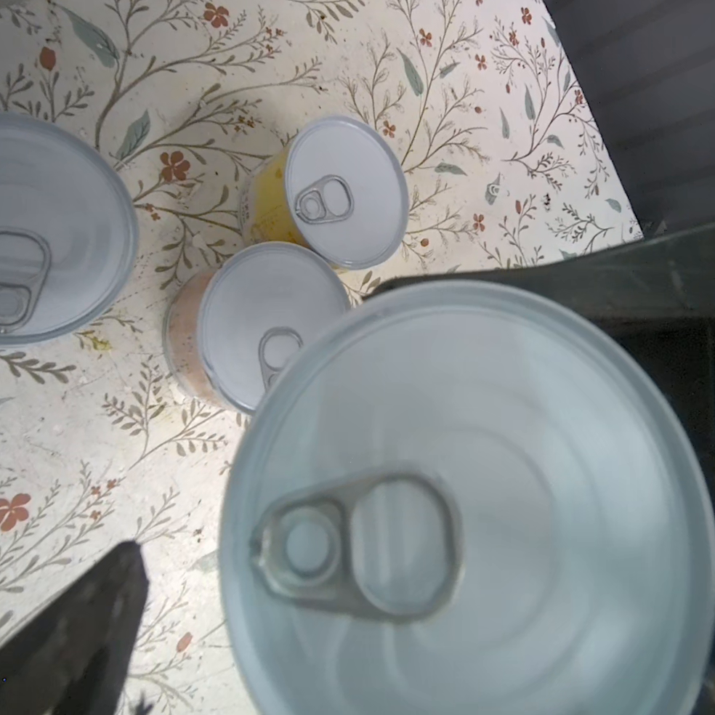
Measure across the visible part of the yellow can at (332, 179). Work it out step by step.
Real span ≈ 6.9 cm
Endpoints: (313, 249), (349, 118)
Span in the image = √((349 − 313)² + (249 − 118)²) = 136 px
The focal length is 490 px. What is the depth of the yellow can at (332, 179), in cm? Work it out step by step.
Distance from the camera = focal length × real span / span in the image = 490 × 6.9 / 136 = 24.9 cm
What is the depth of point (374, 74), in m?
0.347
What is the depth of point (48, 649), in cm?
6.8
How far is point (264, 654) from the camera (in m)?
0.074
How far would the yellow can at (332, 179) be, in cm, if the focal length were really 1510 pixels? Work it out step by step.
Distance from the camera = focal length × real span / span in the image = 1510 × 6.9 / 136 = 76.6 cm
